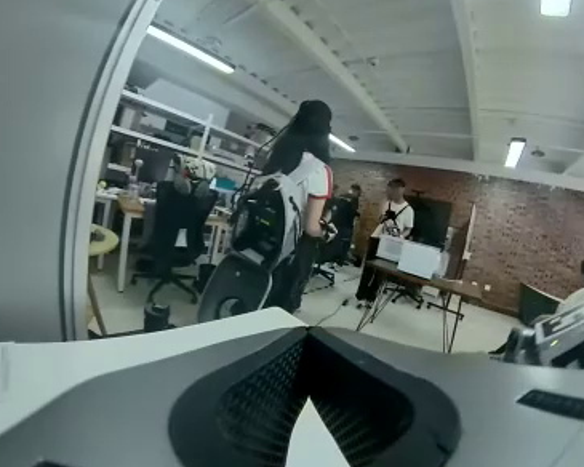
**what is distance of the spot at pixel <229, 87> to the camera
Report lengths in centimeters. Answer in JSON.**
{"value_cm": 348}

**what is distance of the spot at pixel <312, 83> to the camera
Report lengths in centimeters. Answer in JSON.**
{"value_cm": 322}

**what is distance of the spot at pixel <511, 231> to the camera
Report lengths in centimeters. Answer in JSON.**
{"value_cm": 345}

**what is distance of the spot at pixel <322, 133> to the camera
Report lengths in centimeters. Answer in JSON.**
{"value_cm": 112}

**what is distance of the spot at pixel <444, 307> to the camera
Report lengths in centimeters. Answer in JSON.**
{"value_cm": 316}

